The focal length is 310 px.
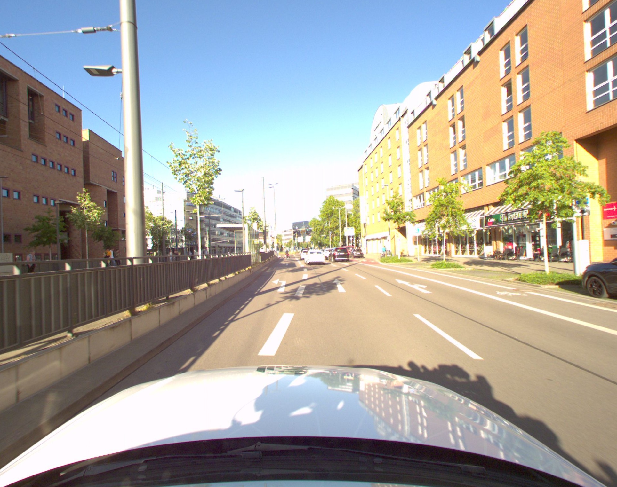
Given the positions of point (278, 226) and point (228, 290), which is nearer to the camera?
point (228, 290)

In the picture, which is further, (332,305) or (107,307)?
(332,305)

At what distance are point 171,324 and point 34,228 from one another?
3254 centimetres

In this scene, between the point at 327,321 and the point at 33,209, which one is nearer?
the point at 327,321

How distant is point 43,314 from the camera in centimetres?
315

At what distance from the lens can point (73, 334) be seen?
3.62 m

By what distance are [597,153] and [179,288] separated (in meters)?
24.4

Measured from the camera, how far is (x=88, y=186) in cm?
4625

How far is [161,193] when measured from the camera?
34.9 meters

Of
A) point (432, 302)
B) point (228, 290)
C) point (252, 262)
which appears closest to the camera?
point (432, 302)

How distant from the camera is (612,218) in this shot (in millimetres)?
19376

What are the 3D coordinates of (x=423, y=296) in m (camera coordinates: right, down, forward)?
(3.67, 1.70, 10.48)

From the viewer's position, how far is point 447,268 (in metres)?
22.1

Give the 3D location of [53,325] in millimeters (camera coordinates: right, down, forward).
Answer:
(-2958, 939, 3299)

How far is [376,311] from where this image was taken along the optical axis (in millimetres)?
7859

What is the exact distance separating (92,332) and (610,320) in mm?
9744

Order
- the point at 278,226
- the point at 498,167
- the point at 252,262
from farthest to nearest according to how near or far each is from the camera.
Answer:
the point at 278,226 > the point at 498,167 > the point at 252,262

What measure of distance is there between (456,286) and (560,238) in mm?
14310

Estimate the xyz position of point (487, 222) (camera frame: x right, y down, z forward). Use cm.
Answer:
(1463, -170, 2735)

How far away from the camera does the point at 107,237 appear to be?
38443 mm

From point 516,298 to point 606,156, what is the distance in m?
15.8

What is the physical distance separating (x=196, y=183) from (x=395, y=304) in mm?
8244

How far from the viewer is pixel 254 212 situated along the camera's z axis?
31.7 meters
